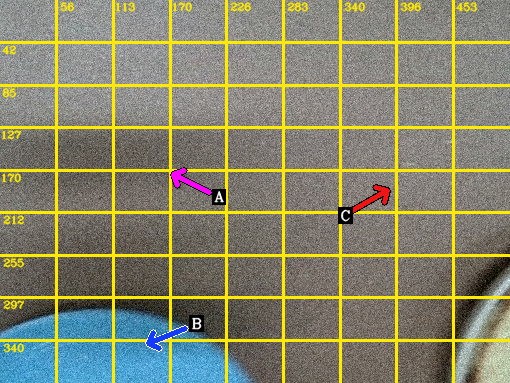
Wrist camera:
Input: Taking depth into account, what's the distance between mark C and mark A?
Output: ~128 mm
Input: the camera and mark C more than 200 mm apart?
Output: yes
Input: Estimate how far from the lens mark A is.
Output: ~296 mm
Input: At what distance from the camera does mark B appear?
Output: ~297 mm
